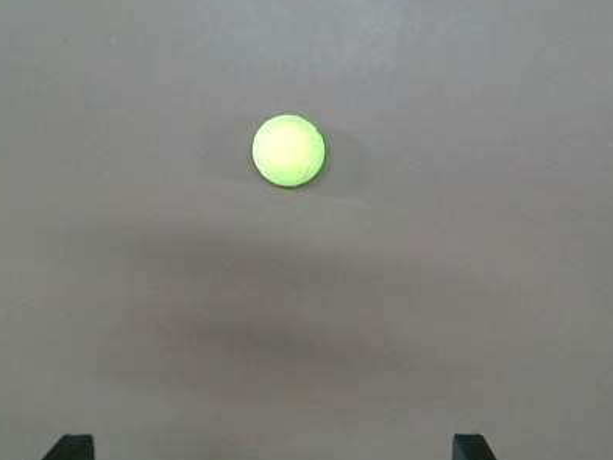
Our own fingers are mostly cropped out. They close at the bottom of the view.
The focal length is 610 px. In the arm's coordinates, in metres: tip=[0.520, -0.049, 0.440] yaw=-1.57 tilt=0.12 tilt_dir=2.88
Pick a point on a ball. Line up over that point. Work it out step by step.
Ball: pixel (289, 152)
Going straight down, the gripper lands at: (316, 190)
Gap right in the picture ≈ -0.023 m
Gap up in the picture ≈ 0.042 m
Picture right, in the arm's axes = (cos(yaw), sin(yaw)) = (cos(-1.57), sin(-1.57)) = (0.001, -1.000)
Picture up, in the arm's axes = (-sin(yaw), cos(yaw)) = (1.000, 0.001)
Move = gap right · picture right + gap up · picture up = -0.023 · (0.001, -1.000) + 0.042 · (1.000, 0.001) = (0.042, 0.023) m
Goal = tip + move = (0.520, -0.049) + (0.042, 0.023) = (0.562, -0.026) m
Distance to move = √(0.042² + 0.023²) = 0.048 m
Already lined up (within 0.02 m)? 0.048 ≥ 0.02, so no
